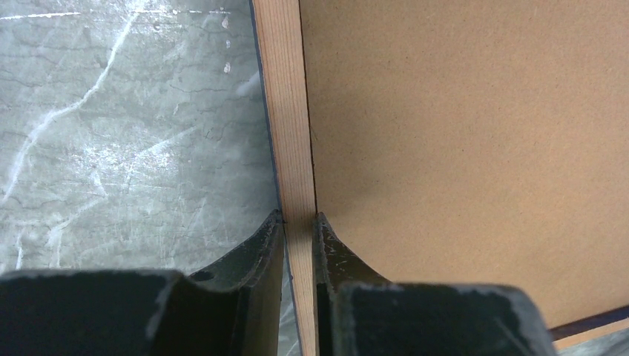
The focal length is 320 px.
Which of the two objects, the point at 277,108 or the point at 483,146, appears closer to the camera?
the point at 277,108

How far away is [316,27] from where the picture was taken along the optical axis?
0.118 meters

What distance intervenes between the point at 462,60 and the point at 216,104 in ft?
0.345

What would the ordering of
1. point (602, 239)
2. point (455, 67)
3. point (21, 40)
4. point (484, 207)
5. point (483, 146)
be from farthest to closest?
point (602, 239), point (484, 207), point (483, 146), point (455, 67), point (21, 40)

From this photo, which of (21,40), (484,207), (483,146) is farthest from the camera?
(484,207)

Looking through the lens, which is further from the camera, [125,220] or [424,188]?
[424,188]

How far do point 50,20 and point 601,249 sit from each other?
0.333 m

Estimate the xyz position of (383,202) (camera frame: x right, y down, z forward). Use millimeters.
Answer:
(35, 11, 161)

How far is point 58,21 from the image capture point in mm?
106

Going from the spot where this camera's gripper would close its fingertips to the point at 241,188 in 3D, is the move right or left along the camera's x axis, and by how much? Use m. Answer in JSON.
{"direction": "left", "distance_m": 0.028}

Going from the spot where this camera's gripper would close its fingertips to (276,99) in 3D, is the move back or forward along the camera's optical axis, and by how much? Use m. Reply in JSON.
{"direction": "back", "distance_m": 0.032}

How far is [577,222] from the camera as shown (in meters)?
0.205

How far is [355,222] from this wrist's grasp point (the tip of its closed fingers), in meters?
0.031

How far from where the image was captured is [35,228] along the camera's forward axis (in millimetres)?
135

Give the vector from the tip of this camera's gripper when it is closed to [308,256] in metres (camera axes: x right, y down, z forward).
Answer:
(0.004, 0.020, 0.007)

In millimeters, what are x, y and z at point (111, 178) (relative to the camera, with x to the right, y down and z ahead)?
(-85, -1, 133)

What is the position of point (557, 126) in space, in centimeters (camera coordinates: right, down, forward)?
(12.6, -2.8, 16.4)

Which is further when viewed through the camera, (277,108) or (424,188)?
(424,188)

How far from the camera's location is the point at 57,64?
0.111 meters

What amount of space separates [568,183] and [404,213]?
0.346ft

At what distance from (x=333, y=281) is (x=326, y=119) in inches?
3.12

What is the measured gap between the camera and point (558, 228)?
0.204 metres

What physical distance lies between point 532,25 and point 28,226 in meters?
0.231

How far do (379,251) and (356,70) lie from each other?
0.097 meters

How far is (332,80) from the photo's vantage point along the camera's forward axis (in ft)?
0.420

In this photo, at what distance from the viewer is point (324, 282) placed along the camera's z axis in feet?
0.239

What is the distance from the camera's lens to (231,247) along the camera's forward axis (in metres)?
0.163
